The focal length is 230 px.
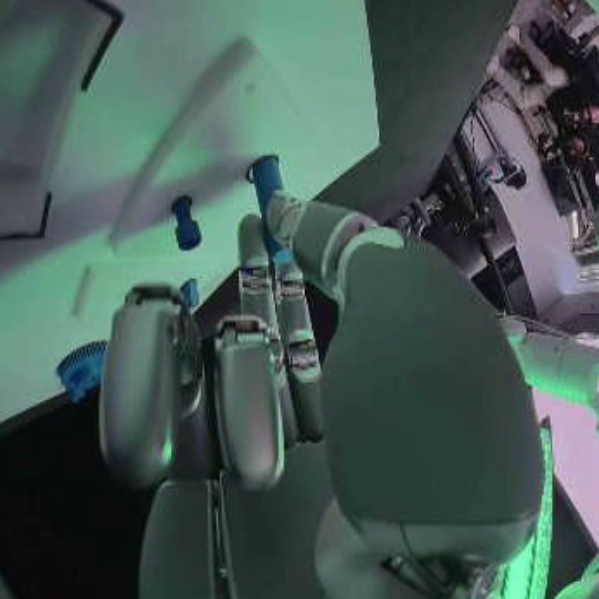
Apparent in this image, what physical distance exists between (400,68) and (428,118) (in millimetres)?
113

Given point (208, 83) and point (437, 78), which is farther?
point (437, 78)

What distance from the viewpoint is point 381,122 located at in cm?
16.8

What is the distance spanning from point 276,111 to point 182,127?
0.157 ft

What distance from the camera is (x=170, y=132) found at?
0.266 ft

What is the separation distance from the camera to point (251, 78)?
8.3cm

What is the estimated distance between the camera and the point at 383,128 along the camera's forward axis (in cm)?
18.0

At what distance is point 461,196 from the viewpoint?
0.472m

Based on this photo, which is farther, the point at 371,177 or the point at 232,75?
the point at 371,177

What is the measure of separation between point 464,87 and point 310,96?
191 millimetres

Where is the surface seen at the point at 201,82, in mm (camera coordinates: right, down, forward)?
(-40, -65, 72)

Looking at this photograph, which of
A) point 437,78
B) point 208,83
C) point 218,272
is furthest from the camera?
point 218,272

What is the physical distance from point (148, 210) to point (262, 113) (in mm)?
69

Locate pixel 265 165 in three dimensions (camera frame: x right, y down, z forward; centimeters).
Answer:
(-2.1, -6.1, 12.5)

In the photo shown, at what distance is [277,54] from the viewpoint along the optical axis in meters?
0.079

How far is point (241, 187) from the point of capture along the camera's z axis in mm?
141

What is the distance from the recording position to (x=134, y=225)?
4.26 inches

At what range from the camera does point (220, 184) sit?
0.125 metres

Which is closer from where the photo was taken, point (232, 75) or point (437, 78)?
point (232, 75)

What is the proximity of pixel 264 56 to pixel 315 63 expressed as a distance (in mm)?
29

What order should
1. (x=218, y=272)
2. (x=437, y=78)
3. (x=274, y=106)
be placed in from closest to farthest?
(x=274, y=106)
(x=437, y=78)
(x=218, y=272)

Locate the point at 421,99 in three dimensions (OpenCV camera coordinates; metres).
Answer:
(0.103, -0.146, 0.160)

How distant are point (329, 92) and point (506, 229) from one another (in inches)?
65.56
